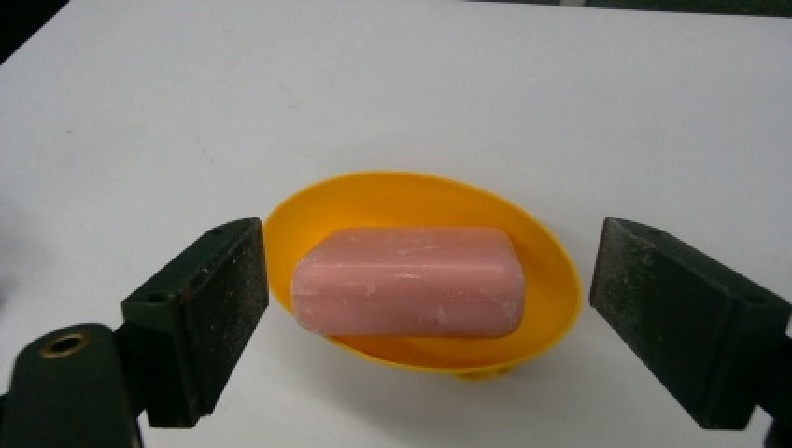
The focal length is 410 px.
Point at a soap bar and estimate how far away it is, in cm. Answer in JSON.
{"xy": [389, 280], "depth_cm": 13.0}
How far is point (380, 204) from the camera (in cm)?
18.1
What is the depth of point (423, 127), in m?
0.256
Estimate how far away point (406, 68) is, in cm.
28.5
